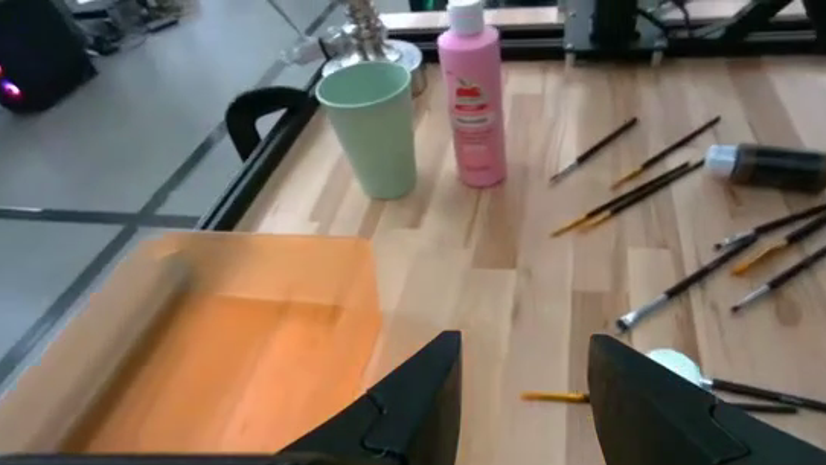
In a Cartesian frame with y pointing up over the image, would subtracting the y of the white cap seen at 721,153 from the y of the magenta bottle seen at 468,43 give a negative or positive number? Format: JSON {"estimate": "positive"}
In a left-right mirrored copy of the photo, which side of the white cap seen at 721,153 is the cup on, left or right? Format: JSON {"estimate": "right"}
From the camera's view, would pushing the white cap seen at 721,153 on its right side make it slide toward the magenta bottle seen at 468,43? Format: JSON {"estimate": "yes"}
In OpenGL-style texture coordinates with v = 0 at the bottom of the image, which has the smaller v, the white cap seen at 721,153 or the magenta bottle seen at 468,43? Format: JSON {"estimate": "the white cap"}
